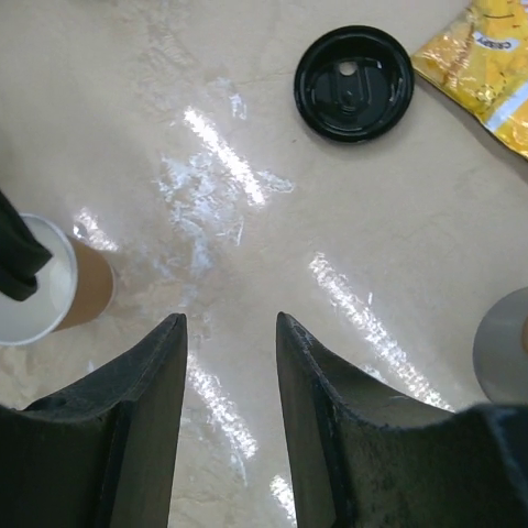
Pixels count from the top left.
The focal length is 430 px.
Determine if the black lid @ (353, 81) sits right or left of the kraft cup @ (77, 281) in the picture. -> right
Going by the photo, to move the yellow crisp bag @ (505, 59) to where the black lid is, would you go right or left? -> left
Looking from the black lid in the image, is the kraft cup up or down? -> down
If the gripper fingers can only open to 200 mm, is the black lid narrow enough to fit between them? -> yes
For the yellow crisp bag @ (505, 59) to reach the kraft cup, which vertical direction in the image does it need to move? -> down
